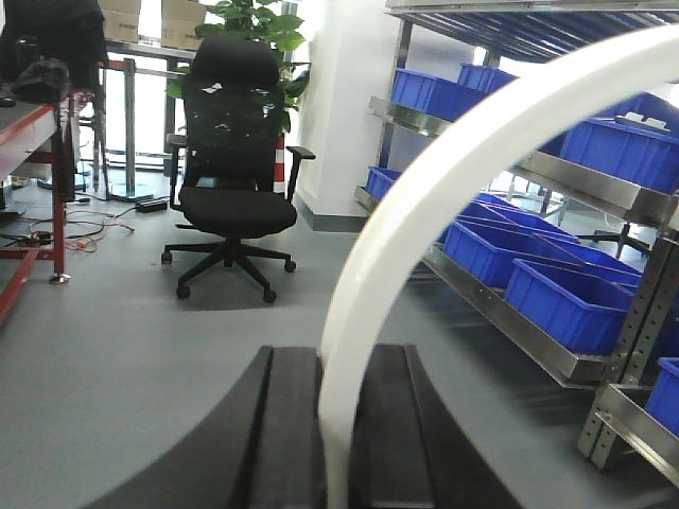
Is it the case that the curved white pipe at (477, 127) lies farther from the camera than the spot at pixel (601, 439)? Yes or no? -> no
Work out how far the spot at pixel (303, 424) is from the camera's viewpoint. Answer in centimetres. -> 8.4 centimetres
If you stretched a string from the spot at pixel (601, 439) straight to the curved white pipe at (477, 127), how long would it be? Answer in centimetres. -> 194.4 centimetres
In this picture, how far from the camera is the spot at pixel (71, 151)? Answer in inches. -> 83.0 inches
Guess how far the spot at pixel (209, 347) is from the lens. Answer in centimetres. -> 193.0 centimetres
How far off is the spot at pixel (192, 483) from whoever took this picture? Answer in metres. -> 0.068 metres
